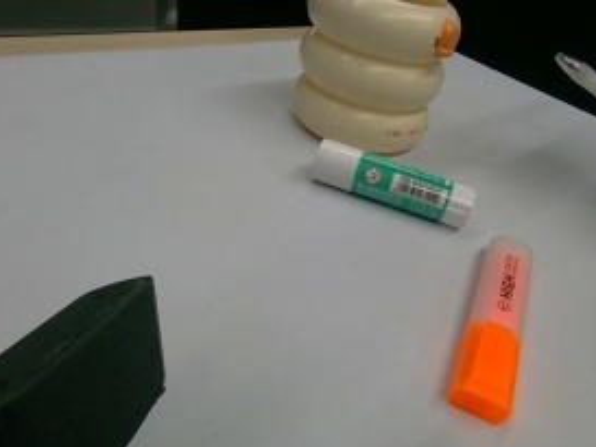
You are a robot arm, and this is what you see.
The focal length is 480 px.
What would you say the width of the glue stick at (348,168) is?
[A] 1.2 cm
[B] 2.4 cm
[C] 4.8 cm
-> B
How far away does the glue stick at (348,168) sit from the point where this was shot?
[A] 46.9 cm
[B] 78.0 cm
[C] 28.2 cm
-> C
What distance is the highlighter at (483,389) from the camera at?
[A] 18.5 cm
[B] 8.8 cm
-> A
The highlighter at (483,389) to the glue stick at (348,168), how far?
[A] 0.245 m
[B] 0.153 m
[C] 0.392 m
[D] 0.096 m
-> B
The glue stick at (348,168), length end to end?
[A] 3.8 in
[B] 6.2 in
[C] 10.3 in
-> A
